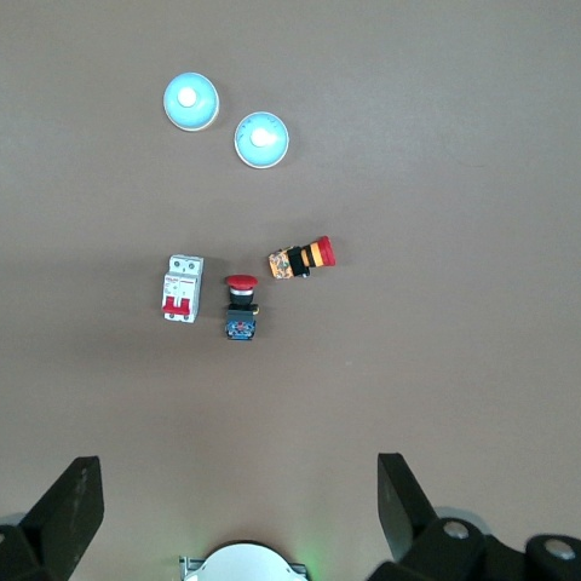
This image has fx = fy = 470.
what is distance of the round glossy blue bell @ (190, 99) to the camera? It's about 513 mm away.
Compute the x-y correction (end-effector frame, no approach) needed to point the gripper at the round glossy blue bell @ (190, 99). Shift it 73 mm to the left and 229 mm up.
